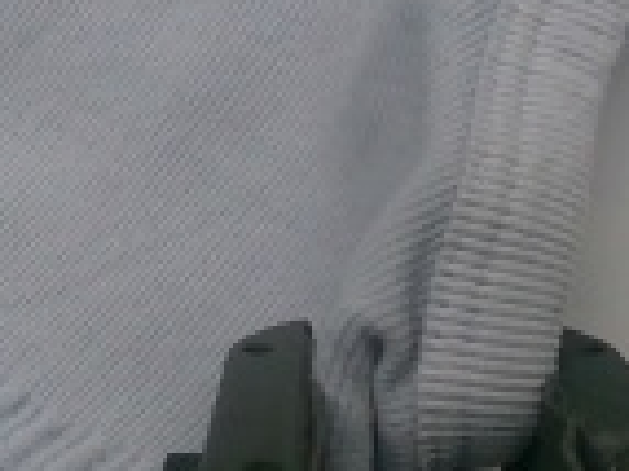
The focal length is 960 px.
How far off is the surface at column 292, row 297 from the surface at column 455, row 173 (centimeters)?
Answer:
3.2 centimeters.
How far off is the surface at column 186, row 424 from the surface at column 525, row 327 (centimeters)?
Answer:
4.0 centimeters.
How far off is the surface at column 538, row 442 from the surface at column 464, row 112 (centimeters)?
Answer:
3.0 centimeters.
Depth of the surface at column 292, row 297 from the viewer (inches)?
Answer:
4.3 inches.
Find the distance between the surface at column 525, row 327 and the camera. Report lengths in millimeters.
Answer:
81 millimeters.
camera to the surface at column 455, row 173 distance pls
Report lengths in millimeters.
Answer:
85 millimeters.
